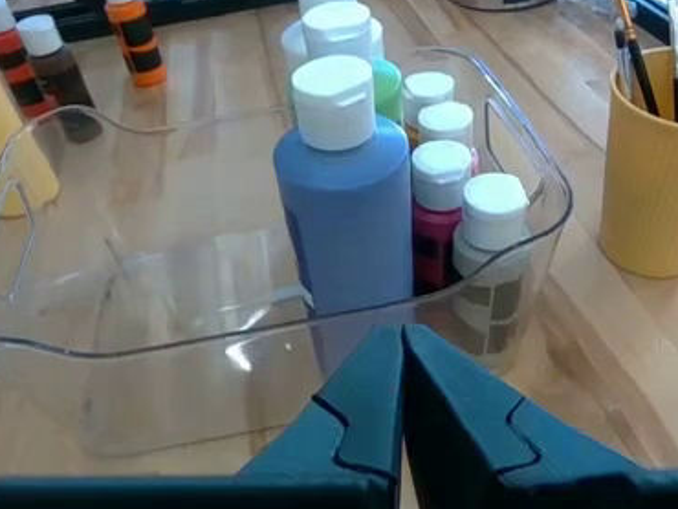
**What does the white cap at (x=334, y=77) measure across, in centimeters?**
2.6 centimeters

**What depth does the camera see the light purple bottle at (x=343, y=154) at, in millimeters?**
206 millimeters

